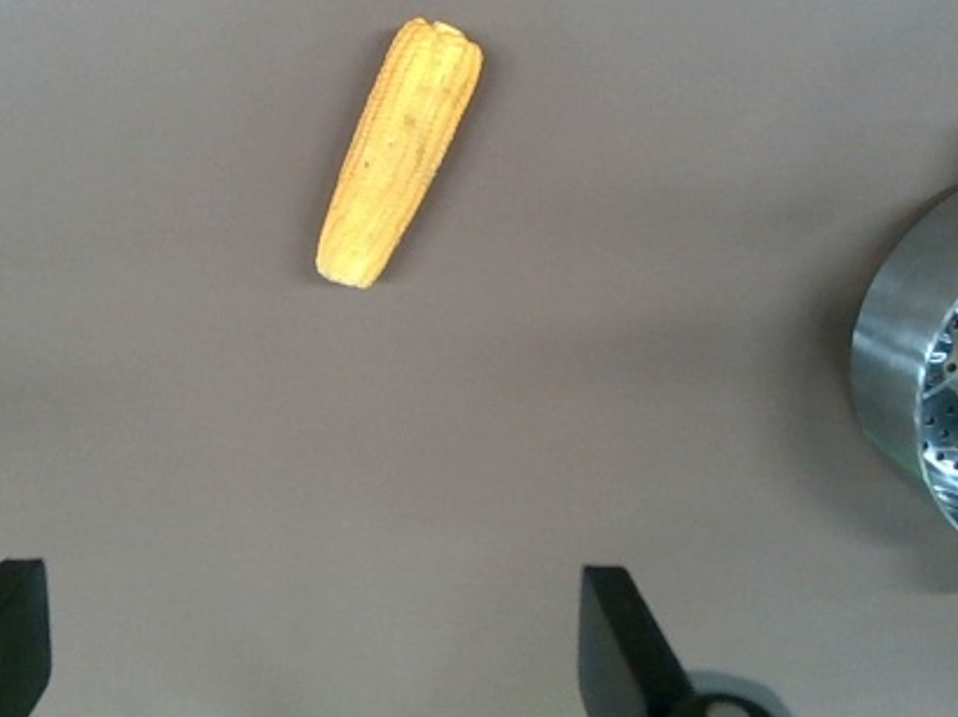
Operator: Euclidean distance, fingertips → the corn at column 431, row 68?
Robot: 358 mm
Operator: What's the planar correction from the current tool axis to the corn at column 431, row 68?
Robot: right 40 mm, then up 123 mm
